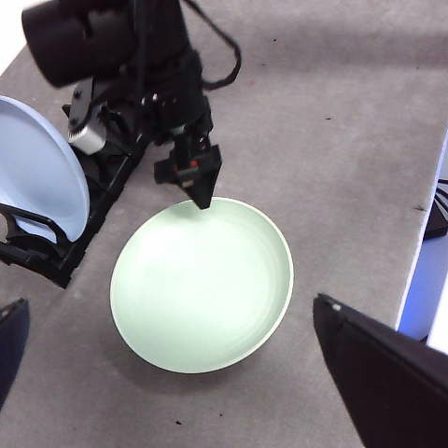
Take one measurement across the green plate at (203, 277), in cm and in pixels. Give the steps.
Real span ~ 19.8 cm
Edges: (111, 285), (291, 285)
Span in the image = 291 - 111 = 180 px
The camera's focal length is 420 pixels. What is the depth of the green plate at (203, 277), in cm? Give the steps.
Depth = focal length * real span / span in the image = 420 * 19.8 / 180 = 46.2 cm
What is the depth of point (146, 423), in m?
0.414
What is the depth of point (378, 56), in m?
0.549
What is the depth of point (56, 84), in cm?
32.5
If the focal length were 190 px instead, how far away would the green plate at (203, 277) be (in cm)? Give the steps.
Depth = focal length * real span / span in the image = 190 * 19.8 / 180 = 20.9 cm
